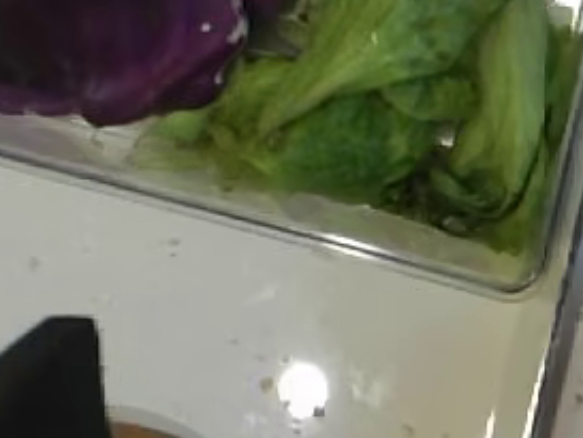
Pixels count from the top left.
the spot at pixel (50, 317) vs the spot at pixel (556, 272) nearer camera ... The spot at pixel (556, 272).
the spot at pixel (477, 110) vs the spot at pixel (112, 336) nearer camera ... The spot at pixel (477, 110).
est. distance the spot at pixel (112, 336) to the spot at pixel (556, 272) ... 129 mm.
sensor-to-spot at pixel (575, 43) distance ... 268 mm.
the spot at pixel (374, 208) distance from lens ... 291 mm.
